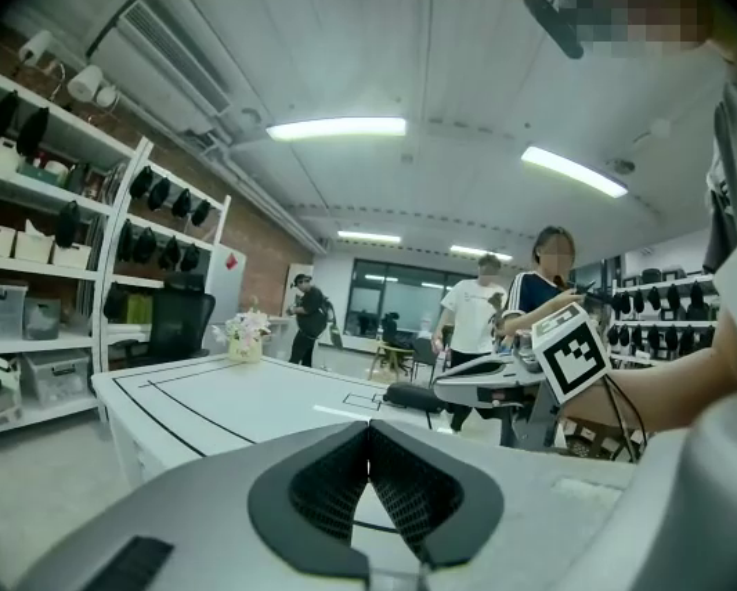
**Question:** 5 ft — is point (488, 173) closer than that to the camera?
**Answer:** No

**Question:** Find any case and give the pixel.
**Answer:** (412, 396)

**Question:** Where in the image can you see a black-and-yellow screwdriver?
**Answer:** Not visible

